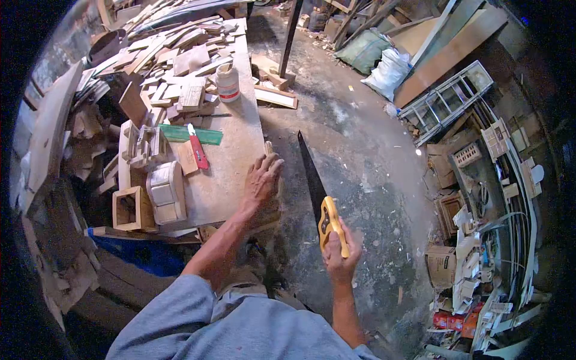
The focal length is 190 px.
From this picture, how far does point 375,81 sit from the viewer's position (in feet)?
5.85

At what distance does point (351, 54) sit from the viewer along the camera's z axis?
5.975 ft

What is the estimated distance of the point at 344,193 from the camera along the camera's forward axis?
5.047 ft

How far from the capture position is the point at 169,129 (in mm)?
485

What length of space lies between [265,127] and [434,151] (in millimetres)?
2046

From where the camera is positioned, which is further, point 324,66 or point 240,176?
point 324,66

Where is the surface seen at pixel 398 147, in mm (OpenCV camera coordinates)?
(1241, -456, 1880)

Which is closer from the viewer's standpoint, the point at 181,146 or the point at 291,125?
the point at 181,146

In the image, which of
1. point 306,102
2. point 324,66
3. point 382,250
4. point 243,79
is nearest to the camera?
point 243,79

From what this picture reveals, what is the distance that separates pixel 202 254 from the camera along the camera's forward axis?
12.09 inches

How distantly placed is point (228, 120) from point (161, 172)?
0.901ft

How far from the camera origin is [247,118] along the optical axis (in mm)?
569

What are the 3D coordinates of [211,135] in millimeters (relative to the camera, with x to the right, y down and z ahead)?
(-252, -156, 520)

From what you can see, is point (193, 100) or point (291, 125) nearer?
point (193, 100)

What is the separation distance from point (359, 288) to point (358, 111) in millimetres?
1805

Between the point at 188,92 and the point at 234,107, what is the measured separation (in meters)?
0.17

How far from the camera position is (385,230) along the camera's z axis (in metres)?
1.50

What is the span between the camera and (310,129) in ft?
5.58

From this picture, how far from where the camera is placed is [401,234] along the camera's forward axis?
152.0 cm

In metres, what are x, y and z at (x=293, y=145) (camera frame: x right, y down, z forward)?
(0.008, -0.351, 1.576)

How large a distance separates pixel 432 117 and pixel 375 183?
1.15 metres

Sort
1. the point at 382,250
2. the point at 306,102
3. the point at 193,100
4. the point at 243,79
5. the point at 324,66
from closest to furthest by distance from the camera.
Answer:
the point at 193,100 < the point at 243,79 < the point at 382,250 < the point at 306,102 < the point at 324,66

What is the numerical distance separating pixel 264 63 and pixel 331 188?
58.48 inches
